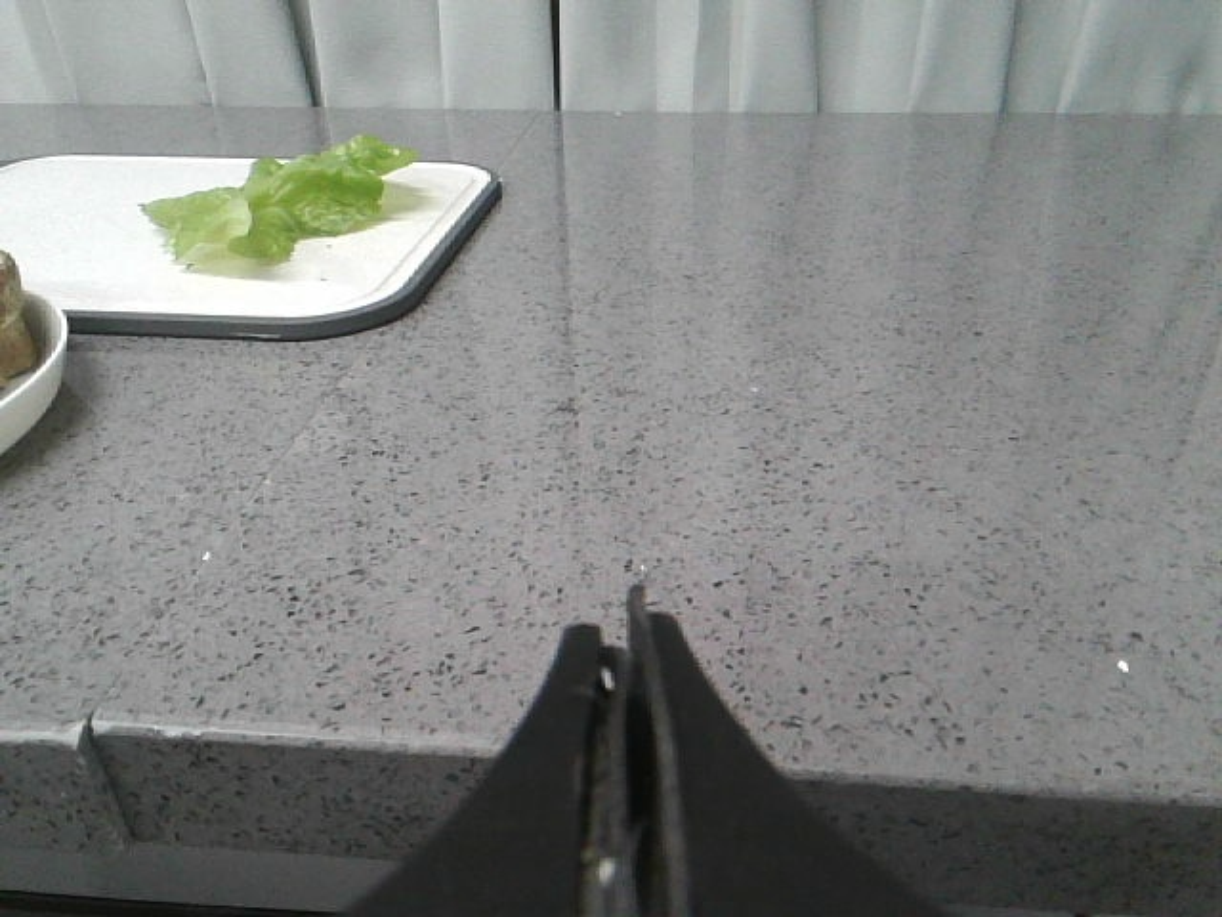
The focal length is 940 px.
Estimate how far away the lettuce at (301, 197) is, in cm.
47.9
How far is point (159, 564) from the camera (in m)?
0.25
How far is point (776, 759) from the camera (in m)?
0.19
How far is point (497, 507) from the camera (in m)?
0.27
